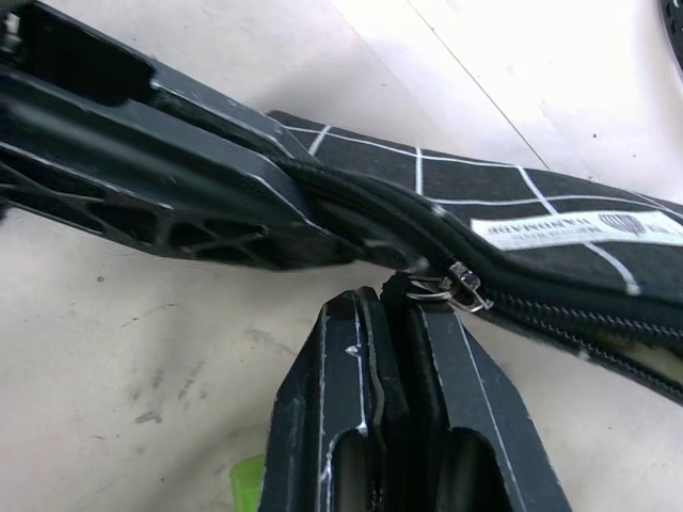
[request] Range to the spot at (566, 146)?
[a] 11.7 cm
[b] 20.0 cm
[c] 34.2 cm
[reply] b
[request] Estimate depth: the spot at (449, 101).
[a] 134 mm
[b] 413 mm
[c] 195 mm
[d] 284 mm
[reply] c
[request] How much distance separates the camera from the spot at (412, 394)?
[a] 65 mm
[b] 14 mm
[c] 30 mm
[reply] a
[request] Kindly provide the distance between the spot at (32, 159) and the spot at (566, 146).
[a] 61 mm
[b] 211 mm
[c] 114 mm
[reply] b
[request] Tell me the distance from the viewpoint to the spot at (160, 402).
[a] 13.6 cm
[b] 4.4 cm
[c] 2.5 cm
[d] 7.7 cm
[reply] a
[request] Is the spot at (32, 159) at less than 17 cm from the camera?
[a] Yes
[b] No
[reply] a
